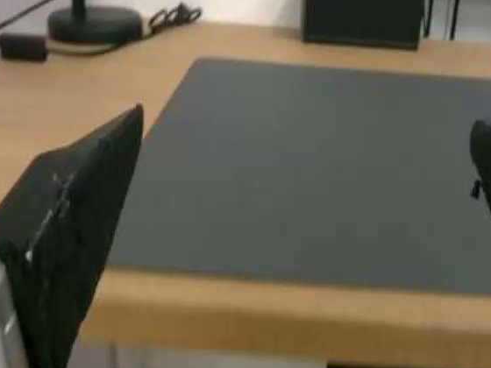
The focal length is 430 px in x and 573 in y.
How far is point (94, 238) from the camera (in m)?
0.099
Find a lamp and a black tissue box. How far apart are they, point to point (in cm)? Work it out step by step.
Lamp: at (78, 24), depth ≈ 65.9 cm
Black tissue box: at (361, 10), depth ≈ 72.1 cm
Offset across the image ≈ 45.5 cm
Depth offset = 72.1 - 65.9 = 6.2 cm
Distance = √(offset across the image² + depth offset²) = √(45.5² + 6.2²) = 45.9 cm
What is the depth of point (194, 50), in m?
0.663
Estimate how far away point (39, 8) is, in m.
0.830
